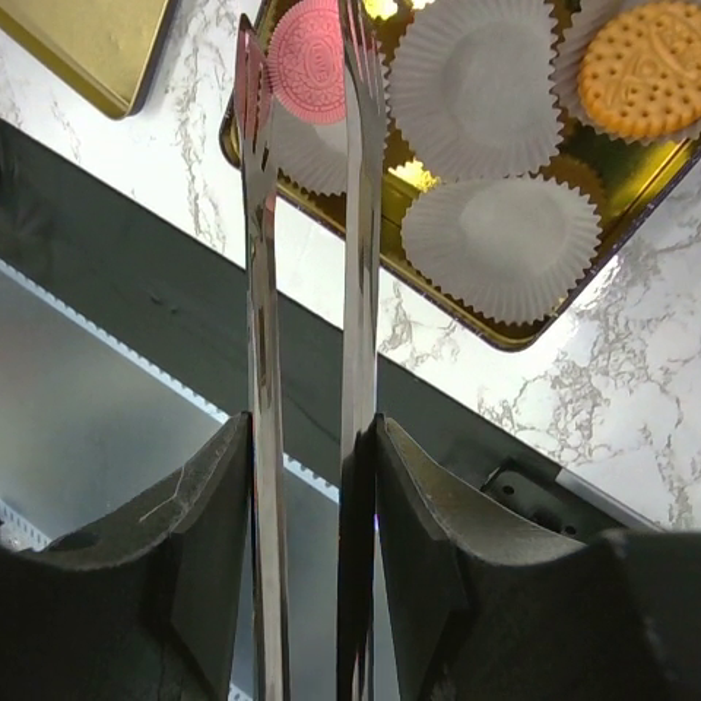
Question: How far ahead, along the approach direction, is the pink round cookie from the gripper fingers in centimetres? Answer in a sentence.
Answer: The fingertips would come level with the pink round cookie after a forward move of 14.1 cm.

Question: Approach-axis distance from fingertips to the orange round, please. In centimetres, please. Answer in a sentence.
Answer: Depth-wise, along the approach, the orange round lies in front of the fingers by 12.3 cm.

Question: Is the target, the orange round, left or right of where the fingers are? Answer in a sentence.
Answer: From the hand's current position, the orange round is to the right.

